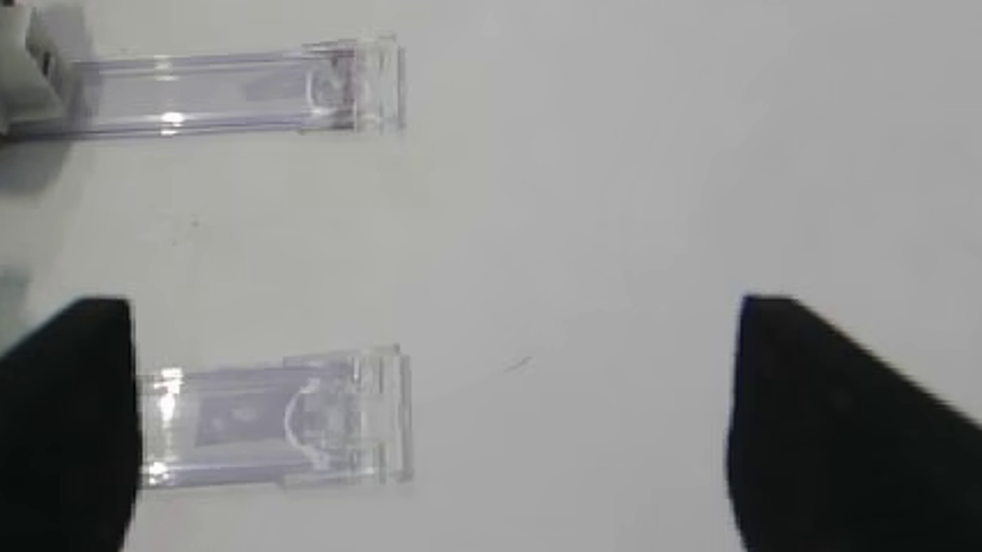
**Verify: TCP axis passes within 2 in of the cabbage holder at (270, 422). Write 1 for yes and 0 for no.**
0

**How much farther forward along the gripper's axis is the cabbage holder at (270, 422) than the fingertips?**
17.3 cm

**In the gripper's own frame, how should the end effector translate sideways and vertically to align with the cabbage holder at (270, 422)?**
4.8 cm to the left / 13.2 cm down

